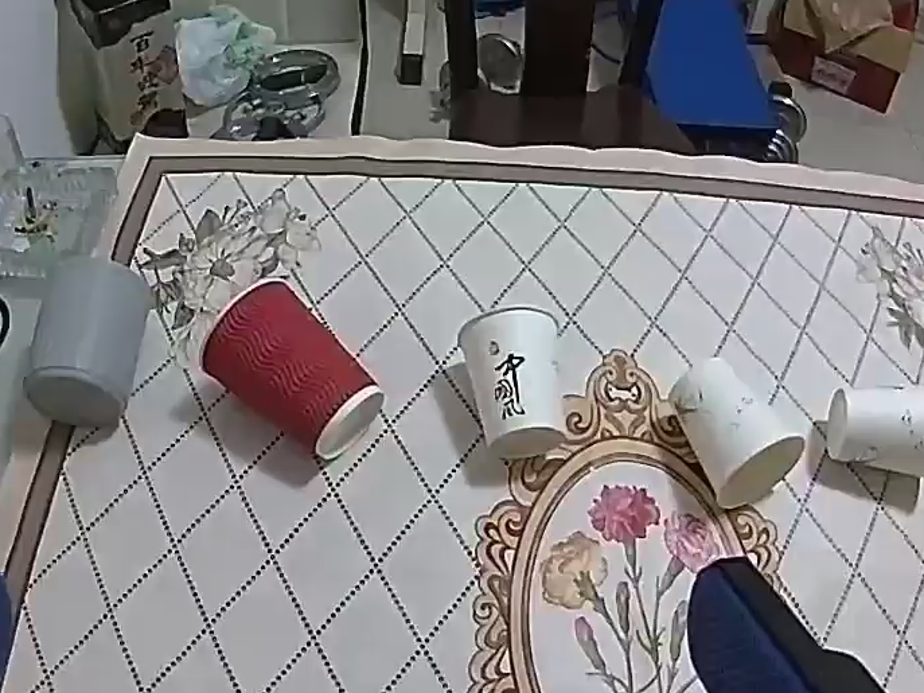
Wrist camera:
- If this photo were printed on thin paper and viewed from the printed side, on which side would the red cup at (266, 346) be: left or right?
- Left
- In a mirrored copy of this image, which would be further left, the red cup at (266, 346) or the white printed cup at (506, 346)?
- The white printed cup
